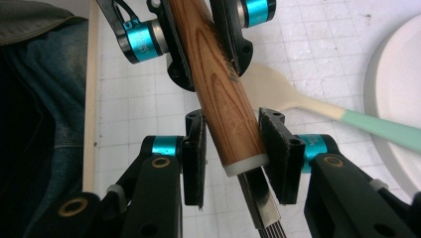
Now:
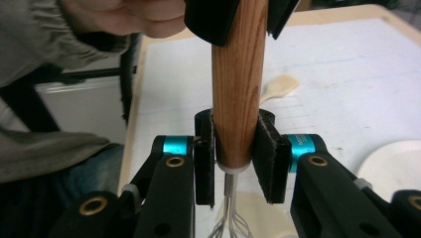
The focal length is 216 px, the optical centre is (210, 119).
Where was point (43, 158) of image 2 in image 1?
out of view
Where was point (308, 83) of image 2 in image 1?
out of view
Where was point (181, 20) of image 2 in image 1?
out of view
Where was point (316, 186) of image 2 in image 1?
on the gripper
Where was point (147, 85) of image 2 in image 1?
out of view
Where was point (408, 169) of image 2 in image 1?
out of view
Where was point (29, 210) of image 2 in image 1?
out of view
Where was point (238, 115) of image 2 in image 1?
moved
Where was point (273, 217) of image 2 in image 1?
[277, 89]
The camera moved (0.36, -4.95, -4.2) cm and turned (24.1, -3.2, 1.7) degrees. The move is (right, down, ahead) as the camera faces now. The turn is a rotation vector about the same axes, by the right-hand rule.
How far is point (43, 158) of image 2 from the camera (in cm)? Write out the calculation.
Match in image 1: out of view, so can't triangulate
Depth ≈ 34.0 cm
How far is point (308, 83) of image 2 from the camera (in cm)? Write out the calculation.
Match in image 1: out of view, so can't triangulate
Depth ≈ 34.2 cm
